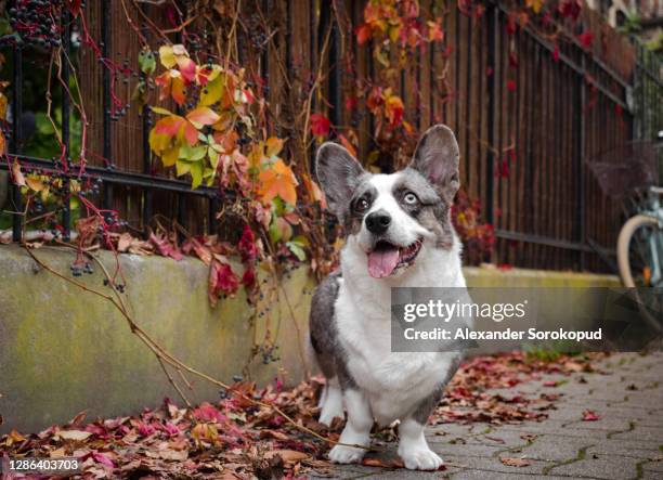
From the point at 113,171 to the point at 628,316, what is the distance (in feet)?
15.3

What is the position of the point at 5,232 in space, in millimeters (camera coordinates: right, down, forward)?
(-1261, -29, 3291)

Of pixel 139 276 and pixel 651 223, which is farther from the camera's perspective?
pixel 651 223

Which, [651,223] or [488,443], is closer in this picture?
[488,443]

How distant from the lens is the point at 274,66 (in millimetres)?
4676

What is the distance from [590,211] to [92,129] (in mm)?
7146

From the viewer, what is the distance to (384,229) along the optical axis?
298 centimetres

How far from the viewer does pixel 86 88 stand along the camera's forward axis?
3.66 meters

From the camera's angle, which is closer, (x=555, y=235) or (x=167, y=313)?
(x=167, y=313)

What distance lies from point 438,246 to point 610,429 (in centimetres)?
131

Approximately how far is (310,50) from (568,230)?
500cm

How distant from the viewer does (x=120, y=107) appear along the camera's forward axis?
364 cm

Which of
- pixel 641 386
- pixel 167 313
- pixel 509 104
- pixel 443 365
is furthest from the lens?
pixel 509 104

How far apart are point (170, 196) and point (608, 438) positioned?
226 centimetres

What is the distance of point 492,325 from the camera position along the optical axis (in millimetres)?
4336

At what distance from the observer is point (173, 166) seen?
4121mm

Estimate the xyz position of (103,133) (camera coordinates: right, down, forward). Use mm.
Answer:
(-993, -462, 3699)

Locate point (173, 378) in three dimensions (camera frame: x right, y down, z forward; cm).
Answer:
(-71, 63, 384)

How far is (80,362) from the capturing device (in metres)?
3.33

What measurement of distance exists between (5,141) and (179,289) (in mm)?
1038

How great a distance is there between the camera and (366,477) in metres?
2.86

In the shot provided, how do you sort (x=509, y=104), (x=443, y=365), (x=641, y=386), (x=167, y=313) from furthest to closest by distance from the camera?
1. (x=509, y=104)
2. (x=641, y=386)
3. (x=167, y=313)
4. (x=443, y=365)

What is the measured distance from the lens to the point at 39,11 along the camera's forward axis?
315cm
